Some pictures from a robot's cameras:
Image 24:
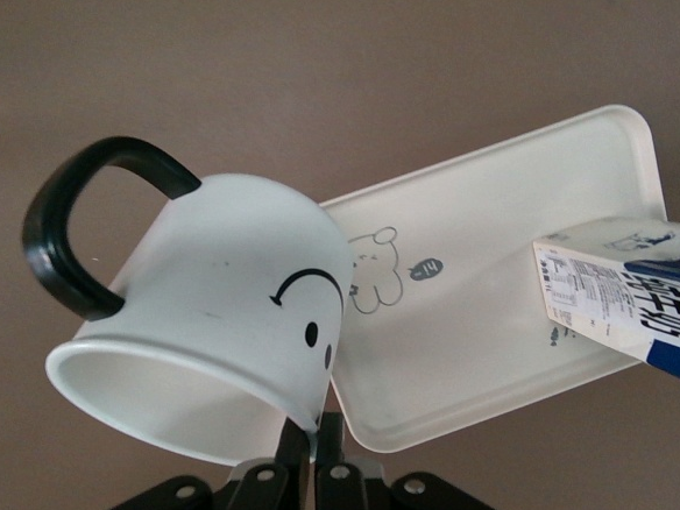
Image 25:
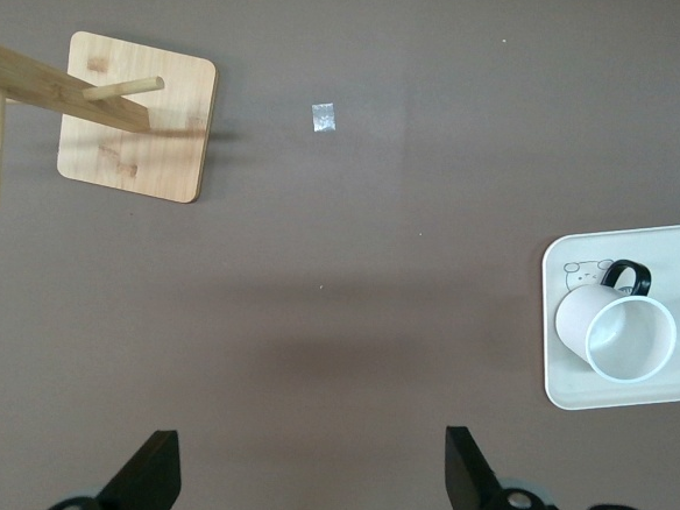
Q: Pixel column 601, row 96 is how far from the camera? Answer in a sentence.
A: The distance between the camera and pixel column 601, row 96 comes out to 509 mm.
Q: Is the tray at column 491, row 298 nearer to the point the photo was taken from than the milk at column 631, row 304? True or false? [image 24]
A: false
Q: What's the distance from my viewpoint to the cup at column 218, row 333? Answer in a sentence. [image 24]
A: The cup at column 218, row 333 sits 128 mm from the camera.
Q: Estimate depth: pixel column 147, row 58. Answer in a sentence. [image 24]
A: The camera is separated from pixel column 147, row 58 by 332 mm.
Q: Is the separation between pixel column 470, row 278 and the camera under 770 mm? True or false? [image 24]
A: true
